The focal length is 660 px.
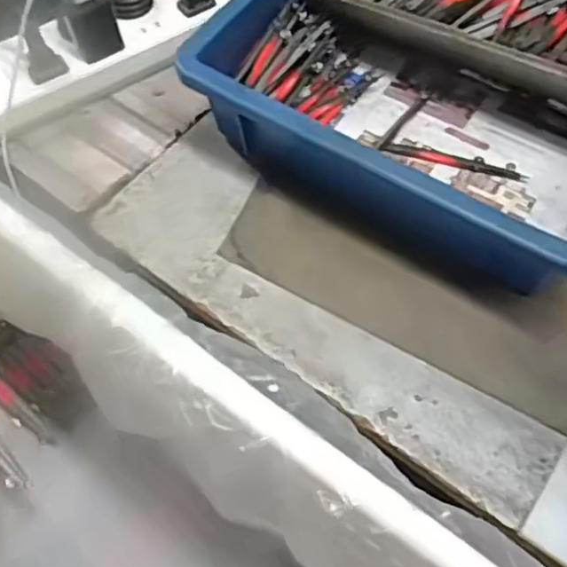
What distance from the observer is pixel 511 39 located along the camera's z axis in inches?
17.86

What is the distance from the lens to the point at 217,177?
0.473m

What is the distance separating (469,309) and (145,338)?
0.204 m

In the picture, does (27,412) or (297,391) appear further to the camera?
(27,412)

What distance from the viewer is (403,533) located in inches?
10.53

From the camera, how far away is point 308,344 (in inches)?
15.96

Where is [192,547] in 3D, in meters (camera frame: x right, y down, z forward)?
(-0.061, 0.177, 0.461)

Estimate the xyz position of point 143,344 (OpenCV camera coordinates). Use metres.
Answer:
(-0.064, 0.028, 0.309)

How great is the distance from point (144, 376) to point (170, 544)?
0.680 feet

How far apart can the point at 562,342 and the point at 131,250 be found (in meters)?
0.278

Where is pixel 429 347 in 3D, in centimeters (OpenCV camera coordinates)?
(8.9, 3.8, 39.8)

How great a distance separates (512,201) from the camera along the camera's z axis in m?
0.440

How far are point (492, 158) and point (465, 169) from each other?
2.1cm

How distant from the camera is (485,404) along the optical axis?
0.382 meters

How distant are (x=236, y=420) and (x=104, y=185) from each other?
0.244 metres

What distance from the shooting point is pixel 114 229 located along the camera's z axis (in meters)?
0.453

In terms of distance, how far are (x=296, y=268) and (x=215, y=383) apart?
0.483ft

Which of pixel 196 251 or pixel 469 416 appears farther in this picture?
pixel 196 251

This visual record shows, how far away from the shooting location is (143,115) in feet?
1.666

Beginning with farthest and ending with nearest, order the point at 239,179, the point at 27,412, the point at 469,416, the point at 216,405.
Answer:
1. the point at 27,412
2. the point at 239,179
3. the point at 469,416
4. the point at 216,405

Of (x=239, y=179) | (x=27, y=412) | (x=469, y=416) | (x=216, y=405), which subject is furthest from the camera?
(x=27, y=412)

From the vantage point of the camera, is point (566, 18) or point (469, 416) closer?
point (469, 416)

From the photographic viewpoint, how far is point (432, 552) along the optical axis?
0.865ft
